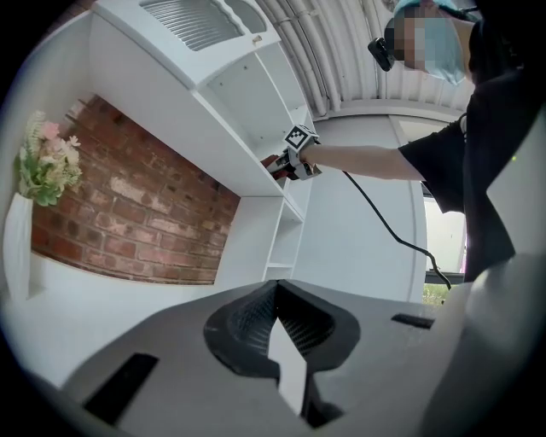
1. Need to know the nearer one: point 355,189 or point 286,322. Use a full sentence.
Between point 355,189 and point 286,322, the lens is nearest to point 286,322.
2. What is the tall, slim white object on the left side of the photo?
A vase
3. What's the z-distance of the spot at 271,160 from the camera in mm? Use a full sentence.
The camera sees the spot at 271,160 at a depth of 421 millimetres.
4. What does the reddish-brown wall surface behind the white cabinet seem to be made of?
It seems to be made of bricks, or a covering that looks like brick.
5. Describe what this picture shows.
A wide, tilted view past a gripper shows a person in a face mask and dark short-sleeved top holding a device up to a white shelving unit, with flowers in a white vase to the left.
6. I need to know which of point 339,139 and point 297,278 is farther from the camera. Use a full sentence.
Of point 339,139 and point 297,278, the one sitting further away is point 339,139.
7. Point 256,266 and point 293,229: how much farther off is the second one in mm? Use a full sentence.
Point 293,229 is more remote from the camera than point 256,266 by 283 millimetres.
